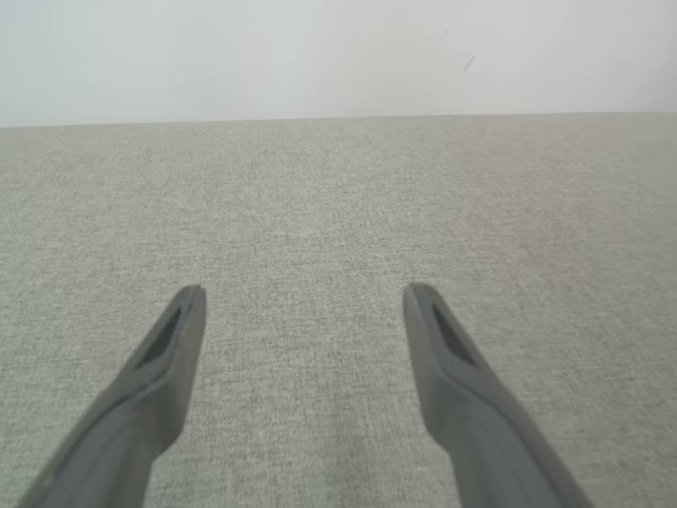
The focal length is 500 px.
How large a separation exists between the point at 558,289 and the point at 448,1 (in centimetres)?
41.7

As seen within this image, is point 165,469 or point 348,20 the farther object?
point 348,20

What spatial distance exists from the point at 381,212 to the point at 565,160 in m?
0.147

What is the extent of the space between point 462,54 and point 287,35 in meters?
0.194

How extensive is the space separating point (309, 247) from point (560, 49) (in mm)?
493

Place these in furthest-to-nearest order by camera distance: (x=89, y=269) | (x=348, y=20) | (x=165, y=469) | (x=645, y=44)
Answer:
1. (x=645, y=44)
2. (x=348, y=20)
3. (x=89, y=269)
4. (x=165, y=469)

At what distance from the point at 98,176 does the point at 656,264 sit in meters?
0.300

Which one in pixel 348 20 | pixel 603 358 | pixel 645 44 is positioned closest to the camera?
pixel 603 358

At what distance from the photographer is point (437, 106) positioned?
593 millimetres

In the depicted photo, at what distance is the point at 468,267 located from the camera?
0.749 ft

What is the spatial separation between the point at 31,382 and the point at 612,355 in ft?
0.711

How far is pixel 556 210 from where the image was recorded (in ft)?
0.896

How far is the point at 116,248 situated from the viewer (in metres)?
0.226

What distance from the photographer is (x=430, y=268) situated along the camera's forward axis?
0.744 feet

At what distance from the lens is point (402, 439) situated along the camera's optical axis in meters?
0.160

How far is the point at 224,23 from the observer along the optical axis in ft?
1.651

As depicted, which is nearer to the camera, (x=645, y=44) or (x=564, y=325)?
(x=564, y=325)

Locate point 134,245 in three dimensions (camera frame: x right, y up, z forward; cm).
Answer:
(-9.7, 0.4, 22.9)

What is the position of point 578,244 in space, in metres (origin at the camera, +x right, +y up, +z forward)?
(0.116, 0.004, 0.248)

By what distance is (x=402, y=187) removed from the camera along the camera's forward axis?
0.940ft

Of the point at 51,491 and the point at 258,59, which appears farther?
the point at 258,59

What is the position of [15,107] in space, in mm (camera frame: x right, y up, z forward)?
(-342, 157, 502)

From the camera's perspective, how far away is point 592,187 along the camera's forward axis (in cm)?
30.0
